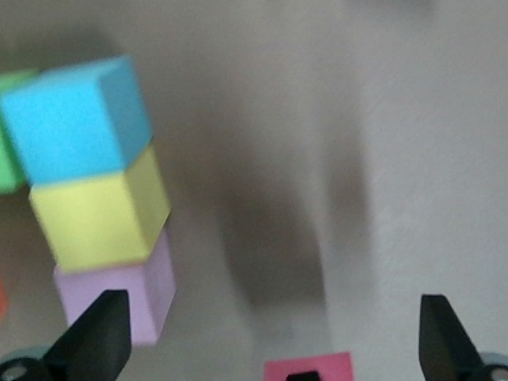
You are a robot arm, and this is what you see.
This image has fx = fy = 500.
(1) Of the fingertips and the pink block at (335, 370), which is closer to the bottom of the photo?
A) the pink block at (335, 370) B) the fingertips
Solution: A)
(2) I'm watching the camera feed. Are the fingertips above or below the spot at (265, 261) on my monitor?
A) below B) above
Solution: A)
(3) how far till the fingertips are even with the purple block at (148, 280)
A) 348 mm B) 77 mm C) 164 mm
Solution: C)
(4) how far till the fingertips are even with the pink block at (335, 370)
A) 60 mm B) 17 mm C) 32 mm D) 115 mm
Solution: D)
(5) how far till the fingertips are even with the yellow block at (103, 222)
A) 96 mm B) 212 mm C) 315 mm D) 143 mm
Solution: D)
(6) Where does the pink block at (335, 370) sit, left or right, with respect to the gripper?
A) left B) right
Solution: B)
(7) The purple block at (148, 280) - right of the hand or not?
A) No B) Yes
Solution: A)
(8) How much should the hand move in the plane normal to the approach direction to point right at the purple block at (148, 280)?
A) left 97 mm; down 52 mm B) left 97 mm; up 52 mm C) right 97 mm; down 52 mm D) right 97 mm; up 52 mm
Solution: A)
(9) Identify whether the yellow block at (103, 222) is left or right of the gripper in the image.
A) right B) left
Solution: B)
